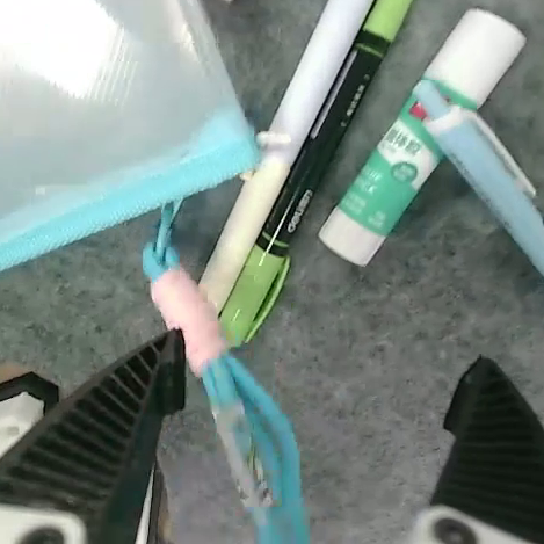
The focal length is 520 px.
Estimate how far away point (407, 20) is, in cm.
16.4
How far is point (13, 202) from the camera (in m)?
0.18
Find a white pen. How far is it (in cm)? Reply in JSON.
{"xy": [349, 4], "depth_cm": 15.6}
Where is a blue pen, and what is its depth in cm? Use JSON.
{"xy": [465, 138], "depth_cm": 15.1}
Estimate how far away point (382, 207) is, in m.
0.17
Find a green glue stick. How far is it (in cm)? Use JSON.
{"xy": [484, 45], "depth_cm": 15.4}
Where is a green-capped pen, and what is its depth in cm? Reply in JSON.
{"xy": [254, 295], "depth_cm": 18.9}
